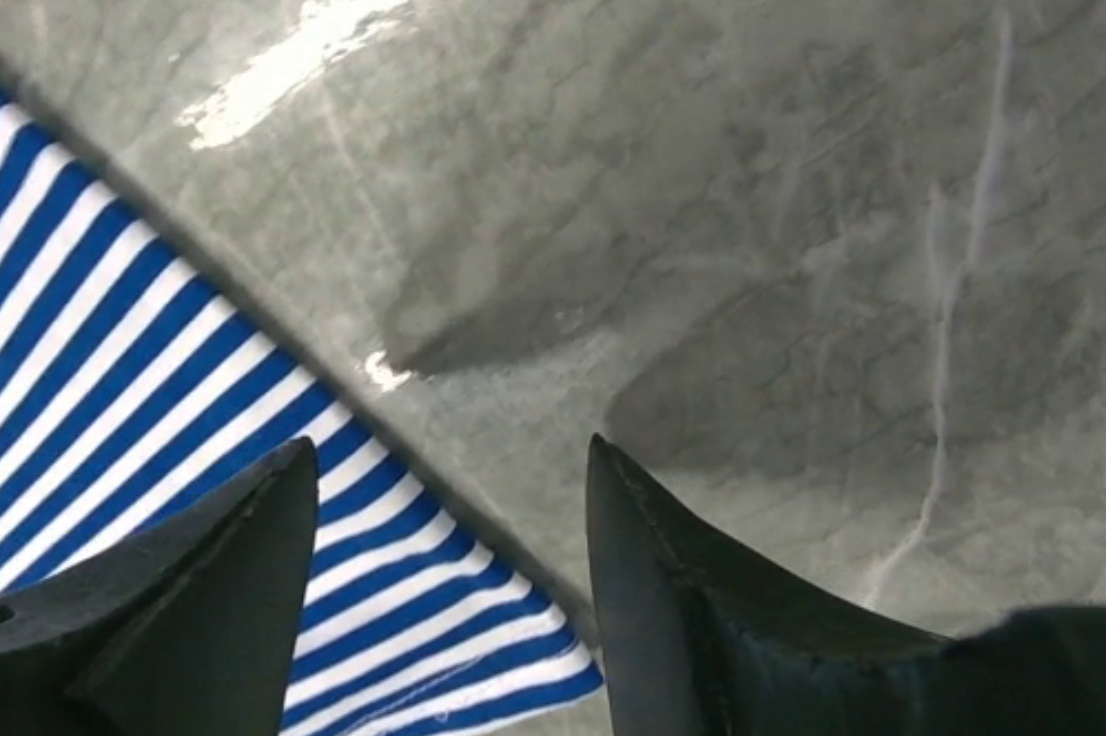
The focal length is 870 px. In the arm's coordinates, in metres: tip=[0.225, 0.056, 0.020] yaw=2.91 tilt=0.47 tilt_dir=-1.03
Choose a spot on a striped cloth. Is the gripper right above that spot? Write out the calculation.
Striped cloth: pixel (1, 380)
Where the gripper would land: (472, 424)
Error right in the image: about -0.113 m
Error up in the image: about -0.013 m (as if seen from straight overhead; perspective puts the point's pixel above the landing spot)
Image right, in the arm's axes = (cos(yaw), sin(yaw)) = (cos(2.91), sin(2.91)) = (-0.973, 0.230)
Image up, in the arm's axes = (-sin(yaw), cos(yaw)) = (-0.230, -0.973)
Move = error right * image right + error up * image up = -0.113 * (-0.973, 0.230) + (-0.013) * (-0.230, -0.973) = (0.113, -0.013) m
Goal = tip + move = (0.225, 0.056) + (0.113, -0.013) = (0.338, 0.043) m
Distance to move = sqrt(0.113^2 + (-0.013)^2) = 0.114 m
Lined up (within 0.02 m)? 0.114 >= 0.02, so no
